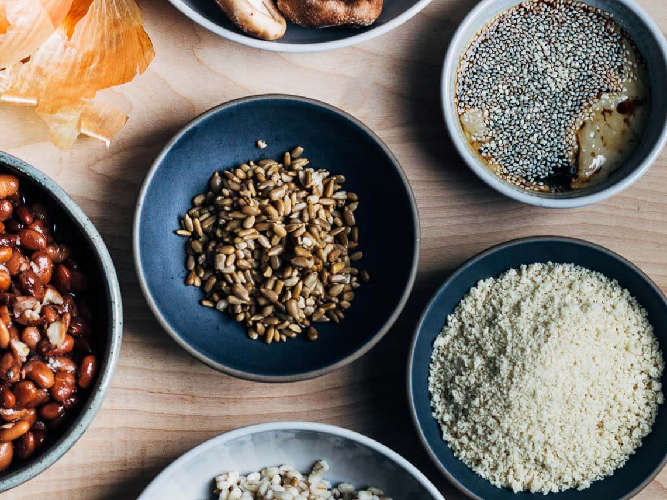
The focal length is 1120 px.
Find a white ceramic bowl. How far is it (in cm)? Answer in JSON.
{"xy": [643, 44], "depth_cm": 53.4}
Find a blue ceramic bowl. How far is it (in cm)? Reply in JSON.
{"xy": [236, 148], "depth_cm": 54.1}
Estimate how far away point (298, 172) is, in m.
0.537
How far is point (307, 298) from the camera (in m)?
0.528
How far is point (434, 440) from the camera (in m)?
0.527
